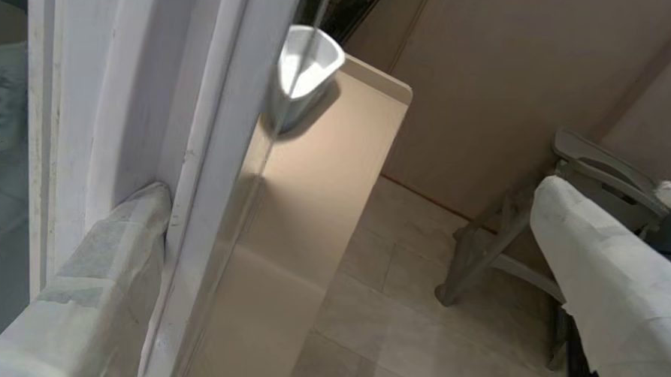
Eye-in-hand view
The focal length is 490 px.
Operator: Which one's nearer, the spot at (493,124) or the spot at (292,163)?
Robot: spot at (292,163)
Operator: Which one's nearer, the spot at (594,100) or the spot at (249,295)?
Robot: spot at (249,295)
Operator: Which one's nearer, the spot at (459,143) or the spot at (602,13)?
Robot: spot at (602,13)
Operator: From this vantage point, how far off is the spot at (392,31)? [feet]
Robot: 5.9
